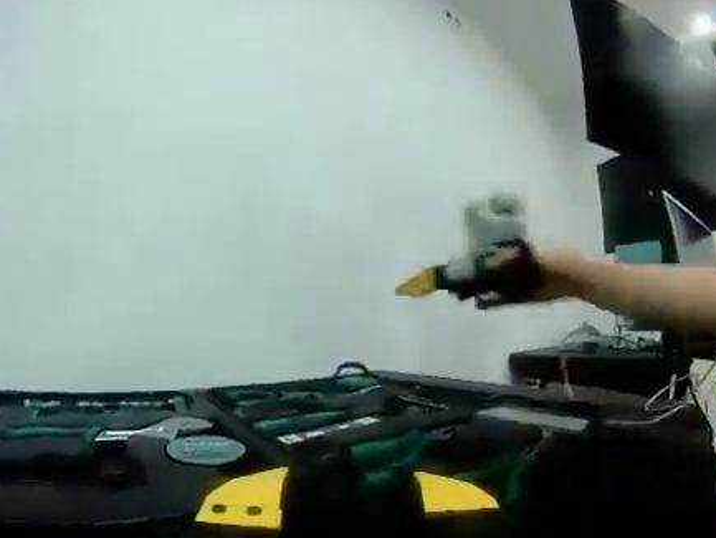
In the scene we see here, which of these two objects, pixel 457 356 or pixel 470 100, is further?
pixel 470 100

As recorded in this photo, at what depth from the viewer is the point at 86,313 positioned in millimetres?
439

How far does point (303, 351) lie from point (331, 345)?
7.1cm

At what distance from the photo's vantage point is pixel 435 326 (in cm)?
96.5

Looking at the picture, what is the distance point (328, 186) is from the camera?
30.59 inches

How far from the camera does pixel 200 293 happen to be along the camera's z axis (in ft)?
1.90

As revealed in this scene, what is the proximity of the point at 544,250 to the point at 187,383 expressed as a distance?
1.971ft

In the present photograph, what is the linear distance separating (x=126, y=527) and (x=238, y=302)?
552mm

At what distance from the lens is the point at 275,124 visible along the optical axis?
706 millimetres

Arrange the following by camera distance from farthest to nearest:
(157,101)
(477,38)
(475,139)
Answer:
(477,38), (475,139), (157,101)

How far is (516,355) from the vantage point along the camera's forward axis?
1250mm

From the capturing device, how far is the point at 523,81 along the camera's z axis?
1.70 metres

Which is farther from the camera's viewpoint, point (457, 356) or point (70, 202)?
point (457, 356)

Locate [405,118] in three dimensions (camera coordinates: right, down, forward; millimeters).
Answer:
(143, -455, 979)

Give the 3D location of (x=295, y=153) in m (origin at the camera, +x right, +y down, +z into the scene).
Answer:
(-0.135, -0.256, 0.732)

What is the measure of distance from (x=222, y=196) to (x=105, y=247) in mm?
240

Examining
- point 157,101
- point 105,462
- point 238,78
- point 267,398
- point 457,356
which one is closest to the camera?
point 105,462

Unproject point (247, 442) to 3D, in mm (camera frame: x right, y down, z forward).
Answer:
(-78, 119, 214)

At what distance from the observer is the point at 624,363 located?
87.7cm

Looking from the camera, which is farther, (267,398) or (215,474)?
(267,398)

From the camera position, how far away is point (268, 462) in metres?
0.18

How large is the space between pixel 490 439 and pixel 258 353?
499 mm

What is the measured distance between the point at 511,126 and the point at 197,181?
1432 mm
